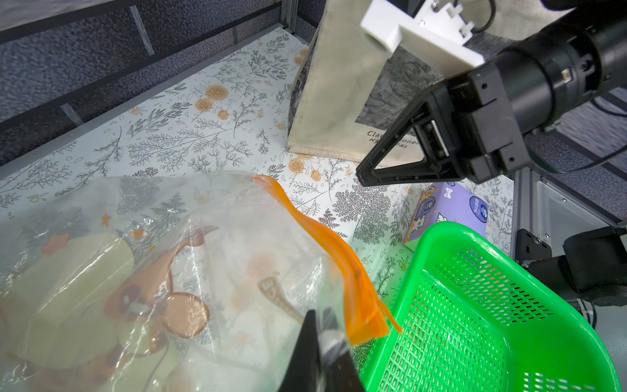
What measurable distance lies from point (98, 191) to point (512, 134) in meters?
0.451

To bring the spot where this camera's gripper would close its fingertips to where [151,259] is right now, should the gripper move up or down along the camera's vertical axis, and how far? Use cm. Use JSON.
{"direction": "down", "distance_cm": 2.4}

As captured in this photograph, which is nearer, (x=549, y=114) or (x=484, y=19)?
(x=549, y=114)

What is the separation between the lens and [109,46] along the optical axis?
1.110 ft

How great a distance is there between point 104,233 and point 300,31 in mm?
650

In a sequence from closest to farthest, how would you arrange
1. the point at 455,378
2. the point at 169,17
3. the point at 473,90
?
the point at 473,90, the point at 455,378, the point at 169,17

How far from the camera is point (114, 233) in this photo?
275mm

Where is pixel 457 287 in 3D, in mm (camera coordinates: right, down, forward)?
(222, 138, 348)

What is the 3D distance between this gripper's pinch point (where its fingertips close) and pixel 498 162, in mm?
148

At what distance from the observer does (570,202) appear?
54.6 cm

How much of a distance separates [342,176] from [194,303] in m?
0.290

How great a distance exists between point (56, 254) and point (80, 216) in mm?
54

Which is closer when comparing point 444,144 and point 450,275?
point 444,144

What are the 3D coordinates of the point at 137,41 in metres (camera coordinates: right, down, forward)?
(-0.298, -0.239, 0.366)

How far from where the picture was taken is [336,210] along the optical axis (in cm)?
37.9

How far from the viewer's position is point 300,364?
0.216ft

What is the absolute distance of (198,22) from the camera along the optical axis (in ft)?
1.438

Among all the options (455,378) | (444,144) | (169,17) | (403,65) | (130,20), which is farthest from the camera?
(169,17)

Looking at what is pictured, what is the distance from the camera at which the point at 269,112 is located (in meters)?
0.442

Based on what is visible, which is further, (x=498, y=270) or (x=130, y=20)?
(x=130, y=20)

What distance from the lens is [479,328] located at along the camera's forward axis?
0.342 m

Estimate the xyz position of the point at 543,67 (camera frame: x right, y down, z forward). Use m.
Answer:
(0.141, -0.074, 0.137)

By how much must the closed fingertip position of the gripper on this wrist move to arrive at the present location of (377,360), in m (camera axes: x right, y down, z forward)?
(0.057, 0.097, 0.113)

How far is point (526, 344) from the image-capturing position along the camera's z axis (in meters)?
0.319

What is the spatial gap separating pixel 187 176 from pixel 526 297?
1.671 ft

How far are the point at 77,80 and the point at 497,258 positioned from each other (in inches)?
25.29

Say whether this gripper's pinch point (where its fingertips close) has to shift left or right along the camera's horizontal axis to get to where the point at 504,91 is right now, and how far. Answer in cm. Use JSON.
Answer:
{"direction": "right", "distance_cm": 11.2}
